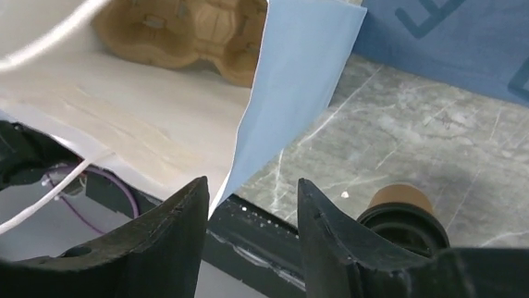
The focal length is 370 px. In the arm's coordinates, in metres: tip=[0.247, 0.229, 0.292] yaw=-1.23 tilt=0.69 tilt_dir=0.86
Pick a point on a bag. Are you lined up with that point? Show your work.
Bag: pixel (75, 83)
Going straight down, the gripper lands at: (358, 92)
Error right in the image ≈ -0.177 m
Error up in the image ≈ 0.026 m
Image right, in the arm's axes = (cos(yaw), sin(yaw)) = (cos(-1.23), sin(-1.23)) = (0.334, -0.942)
Image up, in the arm's axes = (-sin(yaw), cos(yaw)) = (0.942, 0.334)
Move = error right * image right + error up * image up = -0.177 * (0.334, -0.942) + 0.026 * (0.942, 0.334) = (-0.035, 0.175) m
Goal = tip + move = (0.247, 0.229) + (-0.035, 0.175) = (0.212, 0.404) m
Length of the move = sqrt((-0.035)^2 + 0.175^2) = 0.178 m
Lined up (within 0.02 m)? 0.178 >= 0.02, so no
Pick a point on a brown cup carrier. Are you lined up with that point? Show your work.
Brown cup carrier: pixel (174, 18)
Going straight down, the gripper lands at: (358, 92)
Error right in the image ≈ -0.168 m
Error up in the image ≈ 0.076 m
Image right, in the arm's axes = (cos(yaw), sin(yaw)) = (cos(-1.23), sin(-1.23)) = (0.334, -0.942)
Image up, in the arm's axes = (-sin(yaw), cos(yaw)) = (0.942, 0.334)
Move = error right * image right + error up * image up = -0.168 * (0.334, -0.942) + 0.076 * (0.942, 0.334) = (0.015, 0.184) m
Goal = tip + move = (0.247, 0.229) + (0.015, 0.184) = (0.262, 0.413) m
Length of the move = sqrt(0.015^2 + 0.184^2) = 0.185 m
Lined up (within 0.02 m)? 0.185 >= 0.02, so no
